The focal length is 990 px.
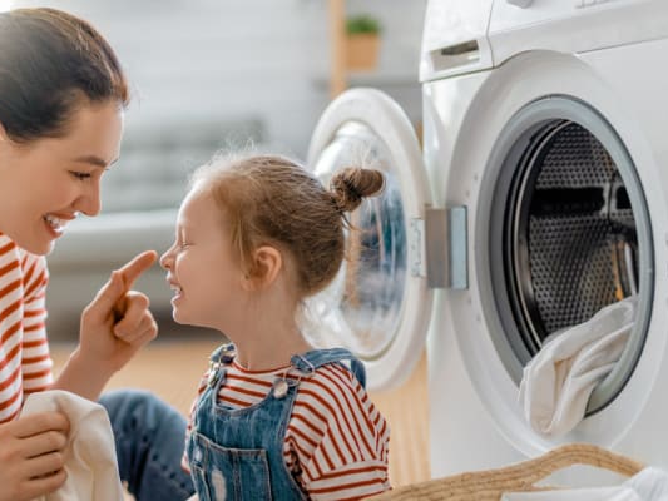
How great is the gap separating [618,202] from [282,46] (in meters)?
2.87

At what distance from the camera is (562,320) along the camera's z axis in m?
1.39

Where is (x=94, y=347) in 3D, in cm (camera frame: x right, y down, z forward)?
(-30, 12, 123)

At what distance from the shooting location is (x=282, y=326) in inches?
46.0

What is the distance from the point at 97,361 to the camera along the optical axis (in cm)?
124

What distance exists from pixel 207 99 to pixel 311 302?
2963mm

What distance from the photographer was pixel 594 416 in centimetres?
113

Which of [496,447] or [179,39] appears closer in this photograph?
[496,447]

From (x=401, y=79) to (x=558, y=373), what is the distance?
295cm

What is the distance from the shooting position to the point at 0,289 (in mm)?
1203

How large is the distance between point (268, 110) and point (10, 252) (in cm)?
302

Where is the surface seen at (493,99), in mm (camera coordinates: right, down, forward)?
(208, -198, 1316)

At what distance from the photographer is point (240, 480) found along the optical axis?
1.12 metres

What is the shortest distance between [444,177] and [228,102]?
2.84 m

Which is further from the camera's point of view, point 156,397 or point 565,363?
point 156,397

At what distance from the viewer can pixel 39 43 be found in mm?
1013

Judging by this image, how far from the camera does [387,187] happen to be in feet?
5.06

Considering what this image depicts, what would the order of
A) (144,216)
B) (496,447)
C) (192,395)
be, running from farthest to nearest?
(144,216), (192,395), (496,447)

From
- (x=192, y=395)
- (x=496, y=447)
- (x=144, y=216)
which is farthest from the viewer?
(x=144, y=216)

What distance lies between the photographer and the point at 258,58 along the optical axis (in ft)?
13.5

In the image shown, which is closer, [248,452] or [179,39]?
[248,452]

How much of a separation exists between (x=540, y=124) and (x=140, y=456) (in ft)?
2.27

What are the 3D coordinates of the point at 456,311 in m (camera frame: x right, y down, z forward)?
(0.17, 0.09, 1.41)
